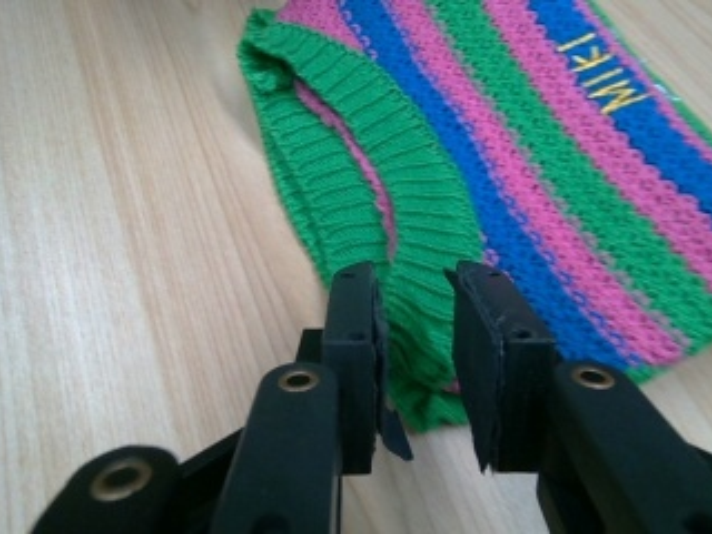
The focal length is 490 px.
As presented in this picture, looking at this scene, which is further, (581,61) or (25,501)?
(581,61)

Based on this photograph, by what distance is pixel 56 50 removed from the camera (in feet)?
0.61

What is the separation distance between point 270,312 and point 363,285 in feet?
0.20

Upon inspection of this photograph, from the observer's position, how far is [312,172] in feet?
0.51

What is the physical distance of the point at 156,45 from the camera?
190mm

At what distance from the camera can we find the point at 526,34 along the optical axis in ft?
0.60

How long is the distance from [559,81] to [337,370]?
0.15 metres

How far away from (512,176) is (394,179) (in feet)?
0.13

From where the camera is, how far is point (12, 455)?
0.408 ft

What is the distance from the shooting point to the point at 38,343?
136mm

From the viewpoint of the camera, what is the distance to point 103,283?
0.476 feet

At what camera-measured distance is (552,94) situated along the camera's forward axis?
17.1cm

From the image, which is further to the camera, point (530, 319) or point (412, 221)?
point (412, 221)

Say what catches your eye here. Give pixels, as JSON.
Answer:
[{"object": "green band", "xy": [350, 179]}]

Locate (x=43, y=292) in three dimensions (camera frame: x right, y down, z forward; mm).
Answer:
(-90, 7, 143)

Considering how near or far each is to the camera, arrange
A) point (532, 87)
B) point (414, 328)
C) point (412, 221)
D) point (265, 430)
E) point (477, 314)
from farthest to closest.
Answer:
point (532, 87) > point (412, 221) > point (414, 328) > point (477, 314) > point (265, 430)

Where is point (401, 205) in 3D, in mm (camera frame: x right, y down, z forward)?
(14, -18, 142)

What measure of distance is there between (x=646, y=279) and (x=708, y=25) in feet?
0.57
